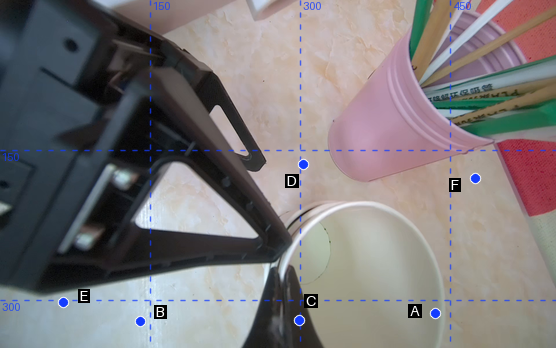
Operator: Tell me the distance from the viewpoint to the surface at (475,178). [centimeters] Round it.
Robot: 30
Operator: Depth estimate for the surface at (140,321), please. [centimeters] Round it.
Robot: 21
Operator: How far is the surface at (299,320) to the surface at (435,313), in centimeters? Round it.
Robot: 9
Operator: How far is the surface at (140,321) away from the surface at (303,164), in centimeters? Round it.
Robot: 25
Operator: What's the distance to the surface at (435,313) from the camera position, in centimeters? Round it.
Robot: 10
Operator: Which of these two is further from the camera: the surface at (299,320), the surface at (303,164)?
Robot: surface at (303,164)
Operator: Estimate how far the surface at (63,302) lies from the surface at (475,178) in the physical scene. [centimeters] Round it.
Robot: 56
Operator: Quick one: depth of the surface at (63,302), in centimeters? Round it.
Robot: 21
